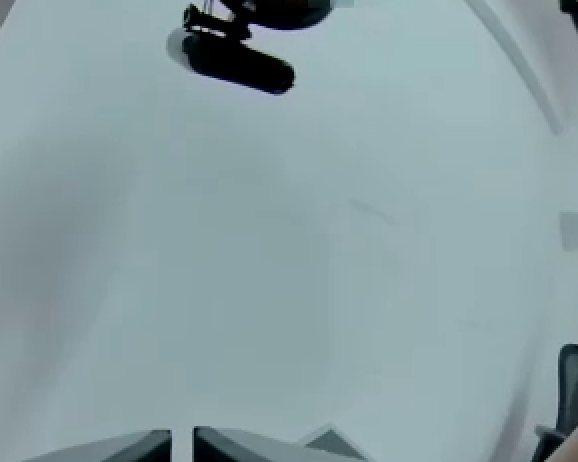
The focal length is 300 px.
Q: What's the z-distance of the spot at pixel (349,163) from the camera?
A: 23.3 inches.
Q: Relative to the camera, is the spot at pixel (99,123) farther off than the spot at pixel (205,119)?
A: Nope.
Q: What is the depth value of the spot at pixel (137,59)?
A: 15.5 inches.
